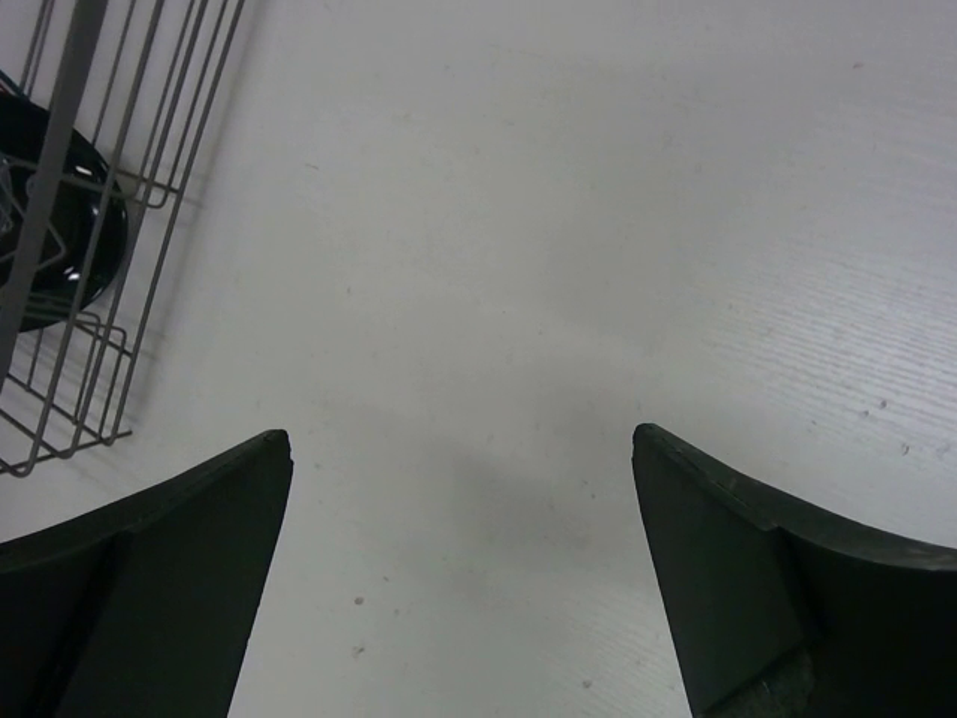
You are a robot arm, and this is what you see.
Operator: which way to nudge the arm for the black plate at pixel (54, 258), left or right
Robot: From what I can see, left.
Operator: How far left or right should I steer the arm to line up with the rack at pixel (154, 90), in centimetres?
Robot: 22.2 centimetres to the left, approximately.
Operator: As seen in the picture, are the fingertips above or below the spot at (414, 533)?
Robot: In the picture, the fingertips are above the spot at (414, 533).
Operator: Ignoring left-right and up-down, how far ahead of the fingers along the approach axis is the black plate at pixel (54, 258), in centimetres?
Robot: 19.7 centimetres more.
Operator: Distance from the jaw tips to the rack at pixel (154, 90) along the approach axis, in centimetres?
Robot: That'd be 32.9 centimetres.
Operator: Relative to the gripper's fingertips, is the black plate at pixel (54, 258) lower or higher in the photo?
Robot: In the photo, the black plate at pixel (54, 258) appears higher than the gripper's fingertips.
